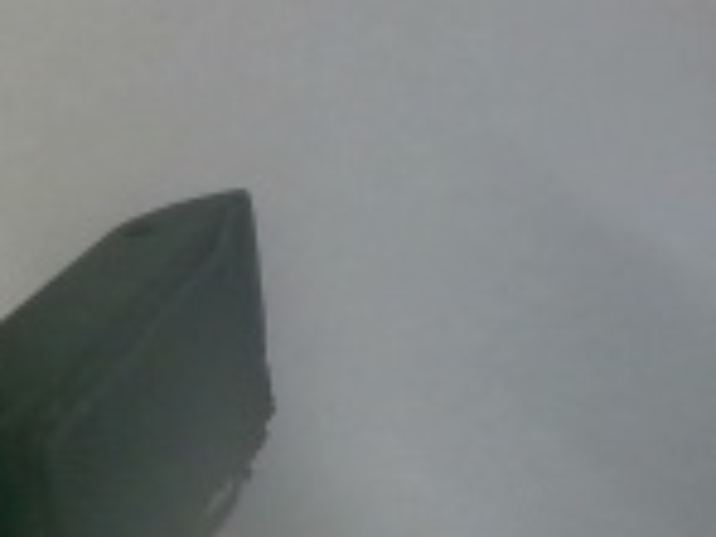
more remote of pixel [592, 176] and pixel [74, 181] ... pixel [74, 181]
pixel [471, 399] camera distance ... 5.7 in
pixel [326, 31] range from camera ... 7.2 in
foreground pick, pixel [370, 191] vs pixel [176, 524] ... pixel [176, 524]
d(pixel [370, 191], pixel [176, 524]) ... 3.5 in
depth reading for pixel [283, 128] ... 6.9 in
